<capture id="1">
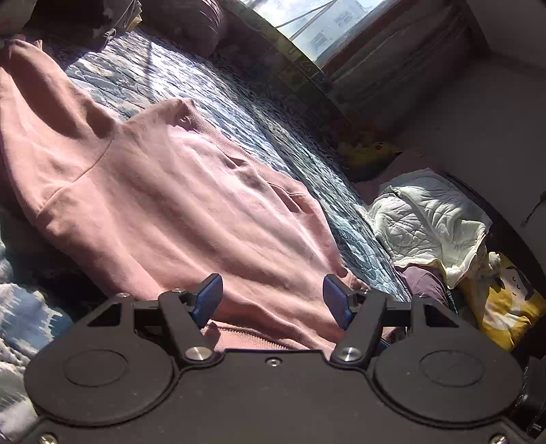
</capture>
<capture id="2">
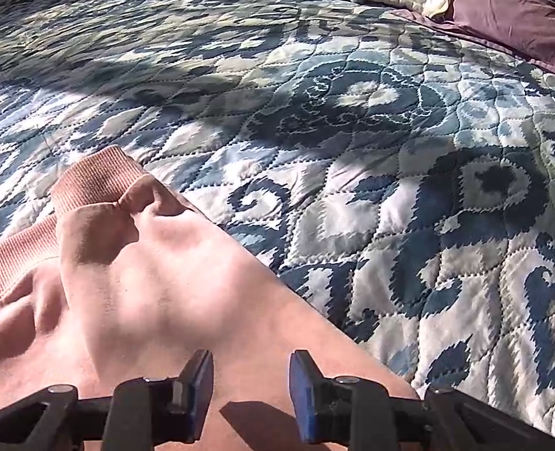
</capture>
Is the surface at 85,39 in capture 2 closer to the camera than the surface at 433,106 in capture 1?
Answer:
yep
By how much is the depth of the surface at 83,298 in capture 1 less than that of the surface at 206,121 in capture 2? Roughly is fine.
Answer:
10 inches
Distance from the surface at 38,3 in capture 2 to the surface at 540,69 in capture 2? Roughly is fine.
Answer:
41 inches
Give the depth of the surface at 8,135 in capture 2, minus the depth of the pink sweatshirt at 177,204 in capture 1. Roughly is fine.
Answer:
5 inches
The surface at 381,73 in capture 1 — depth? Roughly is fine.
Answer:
60 inches
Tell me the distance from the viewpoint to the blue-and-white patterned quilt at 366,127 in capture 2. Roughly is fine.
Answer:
14 inches
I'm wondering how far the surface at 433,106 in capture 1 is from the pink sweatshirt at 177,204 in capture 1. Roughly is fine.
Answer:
86 inches
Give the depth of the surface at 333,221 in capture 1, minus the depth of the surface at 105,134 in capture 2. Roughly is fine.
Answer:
10 inches
